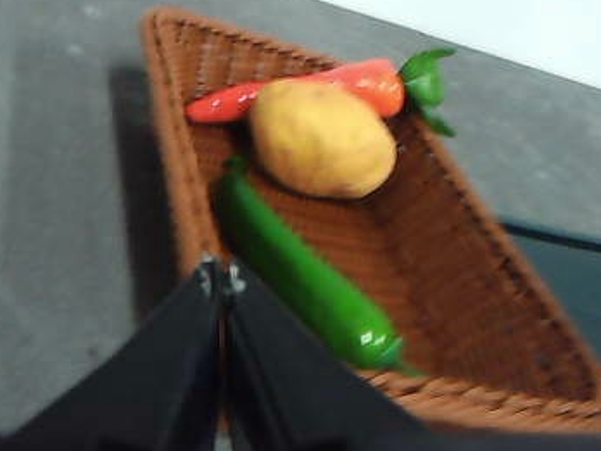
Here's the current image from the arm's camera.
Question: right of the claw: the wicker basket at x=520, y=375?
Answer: yes

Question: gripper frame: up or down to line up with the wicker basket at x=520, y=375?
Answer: Down.

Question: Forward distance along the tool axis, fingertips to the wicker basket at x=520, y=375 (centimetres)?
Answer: 19.3 centimetres forward.

